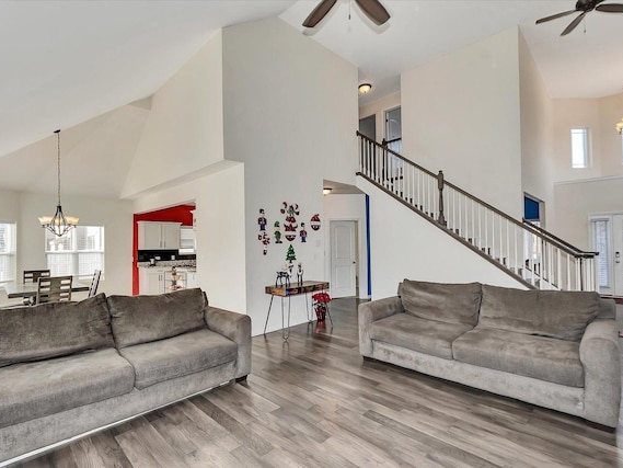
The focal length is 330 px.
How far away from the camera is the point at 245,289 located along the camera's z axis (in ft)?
16.2

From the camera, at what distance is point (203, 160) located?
5100mm

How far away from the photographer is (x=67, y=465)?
2096mm

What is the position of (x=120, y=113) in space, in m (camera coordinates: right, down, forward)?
(-3.86, -2.44, 6.67)

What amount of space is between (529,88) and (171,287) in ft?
28.5

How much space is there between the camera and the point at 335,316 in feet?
20.1

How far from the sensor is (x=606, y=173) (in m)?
8.69

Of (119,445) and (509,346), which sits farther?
(509,346)

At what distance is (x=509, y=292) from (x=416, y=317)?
39.6 inches

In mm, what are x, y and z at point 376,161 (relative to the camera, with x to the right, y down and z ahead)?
(1330, -1493, 6877)

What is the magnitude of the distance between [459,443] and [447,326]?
142 cm

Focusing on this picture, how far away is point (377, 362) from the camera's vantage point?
3.78 m

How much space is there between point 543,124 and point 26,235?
11.8 metres

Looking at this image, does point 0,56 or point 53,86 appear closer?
point 0,56

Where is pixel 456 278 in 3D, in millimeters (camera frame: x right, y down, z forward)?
(2363, 734, 5475)

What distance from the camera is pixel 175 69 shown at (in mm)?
5691

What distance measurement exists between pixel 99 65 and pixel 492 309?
16.1ft

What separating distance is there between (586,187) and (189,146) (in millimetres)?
9370

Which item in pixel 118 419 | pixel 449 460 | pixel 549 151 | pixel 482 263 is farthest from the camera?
pixel 549 151

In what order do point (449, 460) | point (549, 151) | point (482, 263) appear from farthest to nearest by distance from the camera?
point (549, 151)
point (482, 263)
point (449, 460)

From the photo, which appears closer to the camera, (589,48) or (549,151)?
(589,48)

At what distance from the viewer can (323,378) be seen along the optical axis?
3.36 m

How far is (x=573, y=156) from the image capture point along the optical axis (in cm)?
902
